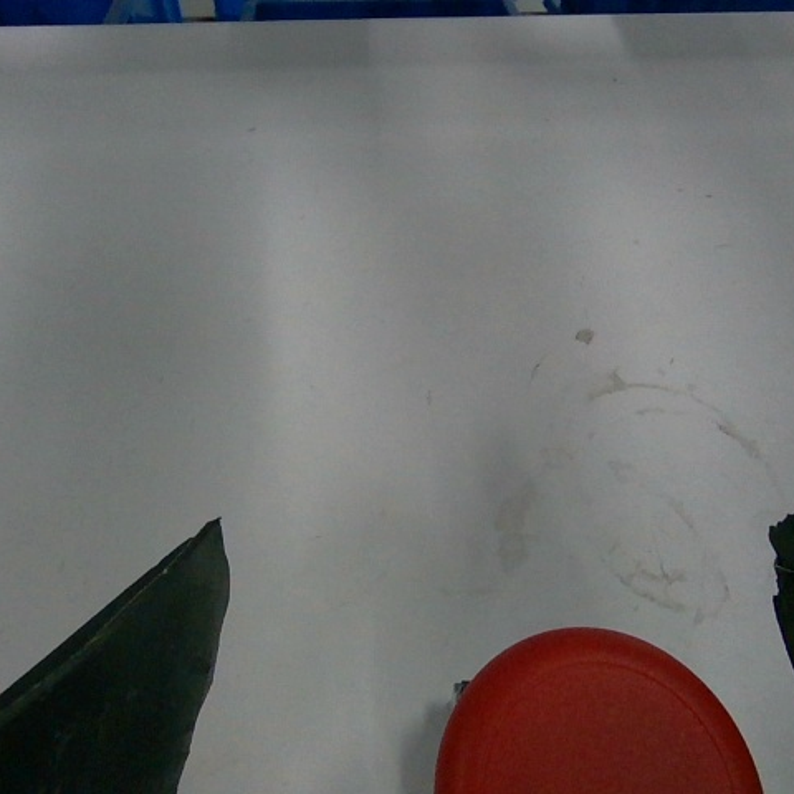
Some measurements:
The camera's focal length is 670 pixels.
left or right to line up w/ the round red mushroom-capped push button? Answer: Right.
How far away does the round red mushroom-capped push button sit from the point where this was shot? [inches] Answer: About 3.2 inches.
